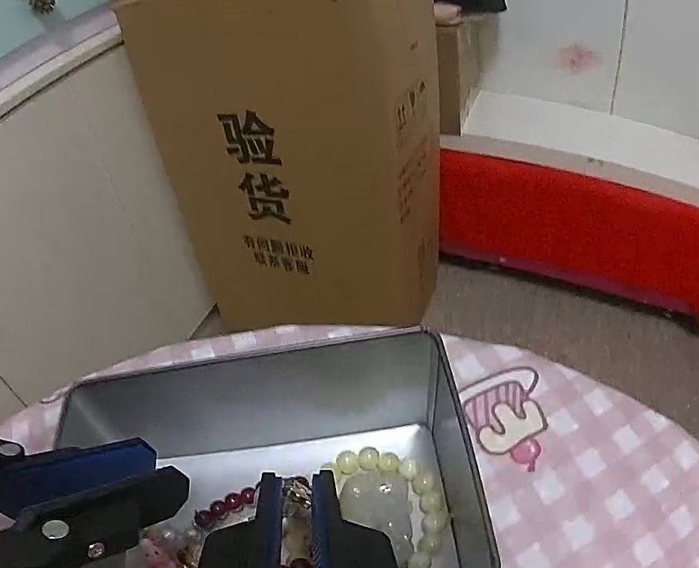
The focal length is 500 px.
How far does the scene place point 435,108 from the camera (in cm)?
92.5

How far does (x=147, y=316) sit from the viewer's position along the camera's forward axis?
98.2cm

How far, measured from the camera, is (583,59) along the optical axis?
111.6 centimetres

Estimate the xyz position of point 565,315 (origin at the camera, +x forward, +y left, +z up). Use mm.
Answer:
(1179, -540, -63)

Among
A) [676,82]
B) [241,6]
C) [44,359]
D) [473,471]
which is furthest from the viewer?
[676,82]

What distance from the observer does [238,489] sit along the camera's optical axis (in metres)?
0.21

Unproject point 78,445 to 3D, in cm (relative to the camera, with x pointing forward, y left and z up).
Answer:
(16.5, 10.3, -5.9)

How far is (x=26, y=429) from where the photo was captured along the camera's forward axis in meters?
0.24

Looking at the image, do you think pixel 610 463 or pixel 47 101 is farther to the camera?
pixel 47 101

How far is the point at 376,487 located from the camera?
0.635 ft

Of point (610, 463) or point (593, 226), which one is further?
point (593, 226)

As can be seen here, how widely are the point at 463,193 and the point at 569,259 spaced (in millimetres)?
297

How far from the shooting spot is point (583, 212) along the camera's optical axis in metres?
1.03

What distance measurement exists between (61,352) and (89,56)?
52.1cm

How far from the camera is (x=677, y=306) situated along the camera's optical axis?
1.06 meters

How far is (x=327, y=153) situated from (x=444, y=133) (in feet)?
1.44

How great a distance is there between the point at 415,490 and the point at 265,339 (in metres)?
0.12

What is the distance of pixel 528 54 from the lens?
1.17 m

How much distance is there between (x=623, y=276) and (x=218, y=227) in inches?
36.35

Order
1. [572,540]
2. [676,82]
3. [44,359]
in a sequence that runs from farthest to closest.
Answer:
[676,82], [44,359], [572,540]

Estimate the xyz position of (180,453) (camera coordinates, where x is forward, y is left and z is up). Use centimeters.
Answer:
(21.6, 7.8, -7.8)

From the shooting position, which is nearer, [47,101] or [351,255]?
[47,101]

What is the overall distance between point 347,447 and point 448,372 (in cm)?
7.8
